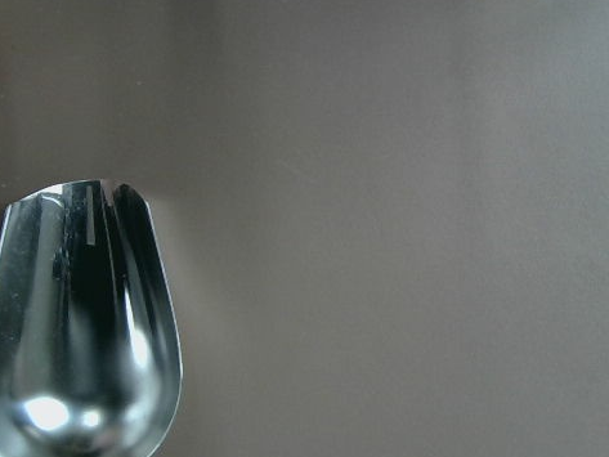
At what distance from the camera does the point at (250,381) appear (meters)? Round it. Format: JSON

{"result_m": 0.33}

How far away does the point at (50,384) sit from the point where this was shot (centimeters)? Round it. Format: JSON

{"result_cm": 30}

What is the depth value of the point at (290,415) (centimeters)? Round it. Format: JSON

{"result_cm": 33}

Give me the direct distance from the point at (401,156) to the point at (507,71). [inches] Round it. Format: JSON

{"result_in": 3}

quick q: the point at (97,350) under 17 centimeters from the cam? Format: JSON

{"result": false}

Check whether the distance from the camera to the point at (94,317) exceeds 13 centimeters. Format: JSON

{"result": true}

